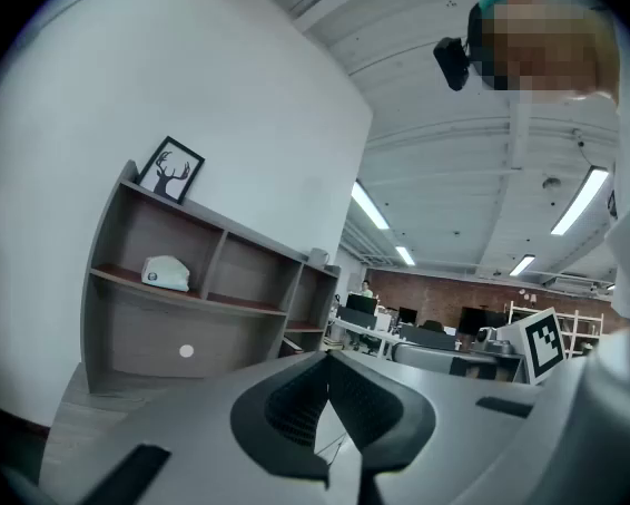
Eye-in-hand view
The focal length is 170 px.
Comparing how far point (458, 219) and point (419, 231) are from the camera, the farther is point (419, 231).
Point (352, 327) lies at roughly 2.68 meters from the camera.
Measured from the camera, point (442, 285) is 4.07 meters away.
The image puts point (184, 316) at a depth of 0.48 meters.
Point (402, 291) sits 4.64 meters from the camera.
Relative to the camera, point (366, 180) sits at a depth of 2.37 meters.
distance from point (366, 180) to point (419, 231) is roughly 1.69 meters
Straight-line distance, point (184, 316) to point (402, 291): 5.29 meters.
